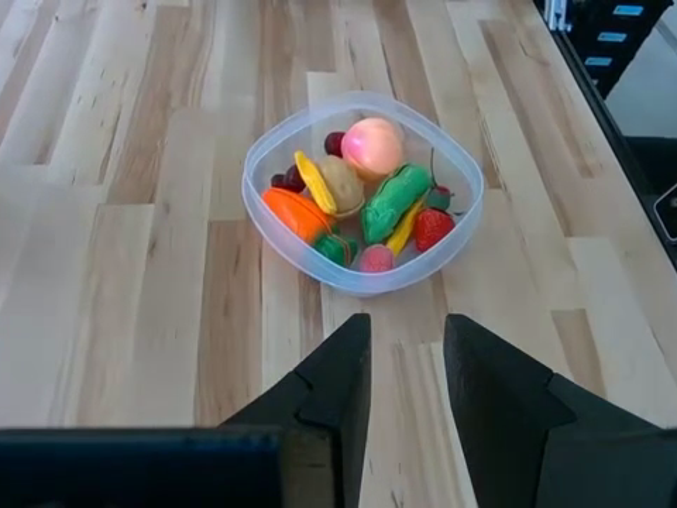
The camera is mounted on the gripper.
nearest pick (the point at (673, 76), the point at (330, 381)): point at (330, 381)
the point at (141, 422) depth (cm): 30.0
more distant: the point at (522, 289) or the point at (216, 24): point at (216, 24)
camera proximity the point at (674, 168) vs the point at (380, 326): point at (380, 326)
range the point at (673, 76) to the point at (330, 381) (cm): 268.1
